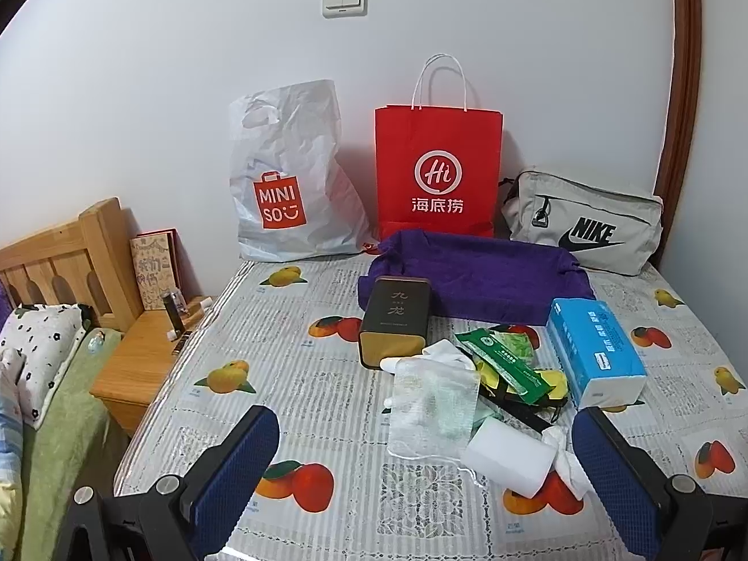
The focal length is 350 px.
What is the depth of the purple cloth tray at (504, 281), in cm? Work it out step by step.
True span: about 36.6 cm
Edges: (370, 267), (591, 289)
Span in pixels = sqrt((591 - 370)^2 + (289 - 267)^2) = 222 px
Depth = focal length * true span / span in pixels = 350 * 36.6 / 222 = 57.7 cm
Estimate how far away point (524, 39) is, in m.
0.561
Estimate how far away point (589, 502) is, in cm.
28.6
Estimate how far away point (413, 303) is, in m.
0.441
